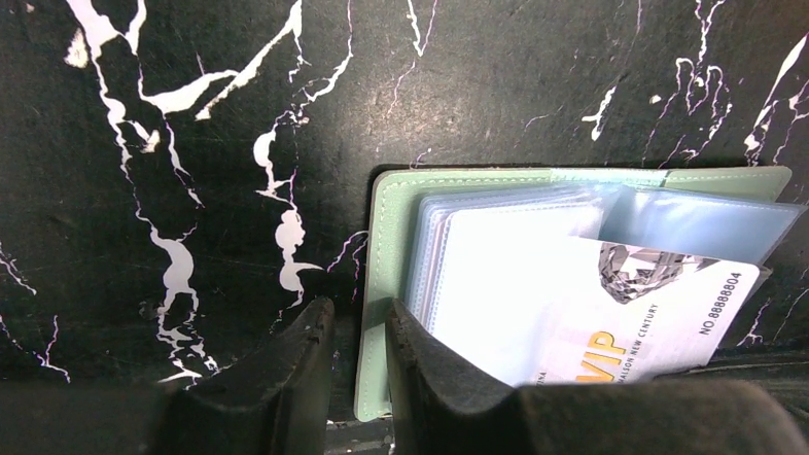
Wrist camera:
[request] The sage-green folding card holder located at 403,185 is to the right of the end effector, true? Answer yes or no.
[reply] Yes.
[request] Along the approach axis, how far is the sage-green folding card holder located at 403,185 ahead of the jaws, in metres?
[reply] Roughly 0.016m.
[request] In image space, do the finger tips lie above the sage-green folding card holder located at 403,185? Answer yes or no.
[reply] No.
